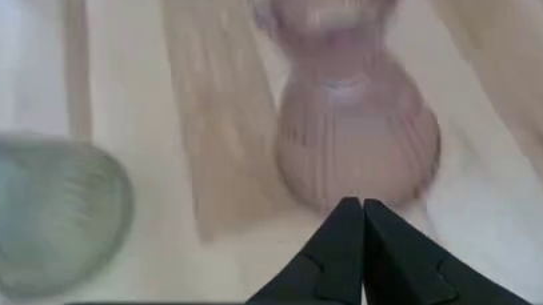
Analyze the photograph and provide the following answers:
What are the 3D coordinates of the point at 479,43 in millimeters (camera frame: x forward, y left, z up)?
(185, -94, 49)

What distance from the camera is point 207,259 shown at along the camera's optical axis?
0.18 meters

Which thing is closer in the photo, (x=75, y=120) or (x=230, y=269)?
(x=230, y=269)

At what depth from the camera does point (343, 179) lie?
6.53 inches

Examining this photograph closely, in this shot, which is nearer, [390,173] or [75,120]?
[390,173]

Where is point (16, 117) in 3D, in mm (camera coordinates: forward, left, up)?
(241, 131, 18)

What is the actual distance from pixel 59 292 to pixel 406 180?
0.483ft

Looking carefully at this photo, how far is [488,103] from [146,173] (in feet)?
0.50

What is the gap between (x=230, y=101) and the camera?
20.8cm

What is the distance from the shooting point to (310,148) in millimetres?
170

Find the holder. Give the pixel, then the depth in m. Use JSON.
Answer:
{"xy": [352, 112], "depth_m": 0.158}

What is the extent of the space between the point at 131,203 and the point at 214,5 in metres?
0.12

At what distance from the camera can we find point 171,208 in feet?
0.63

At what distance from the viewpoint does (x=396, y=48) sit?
196 mm

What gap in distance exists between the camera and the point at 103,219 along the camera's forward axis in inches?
7.79

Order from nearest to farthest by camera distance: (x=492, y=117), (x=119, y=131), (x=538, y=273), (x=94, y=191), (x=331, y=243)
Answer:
(x=331, y=243) → (x=538, y=273) → (x=492, y=117) → (x=94, y=191) → (x=119, y=131)

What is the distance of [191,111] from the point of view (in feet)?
0.70

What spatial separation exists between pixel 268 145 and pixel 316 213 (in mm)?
39
